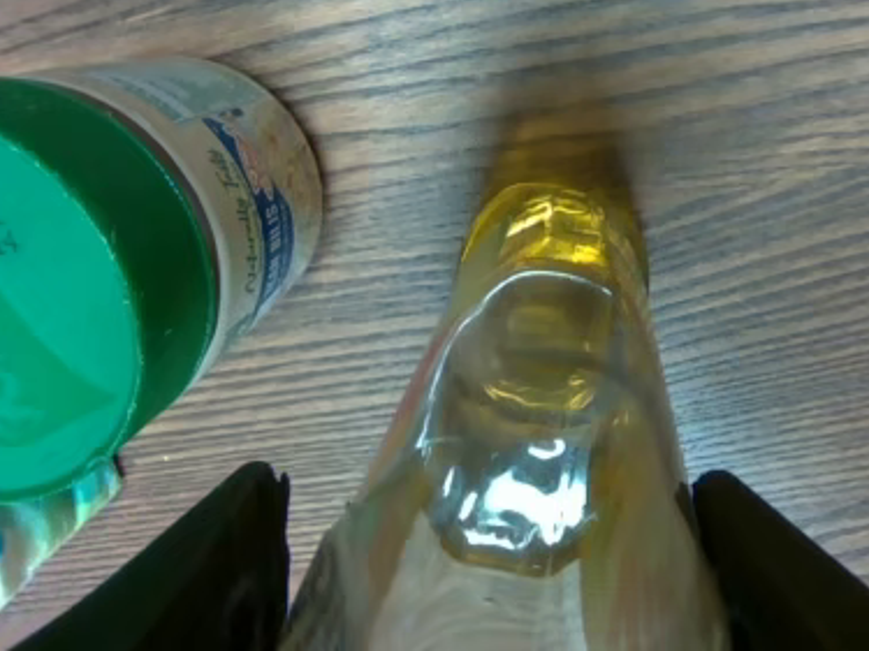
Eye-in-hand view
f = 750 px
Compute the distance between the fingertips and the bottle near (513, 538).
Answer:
0.020 m.
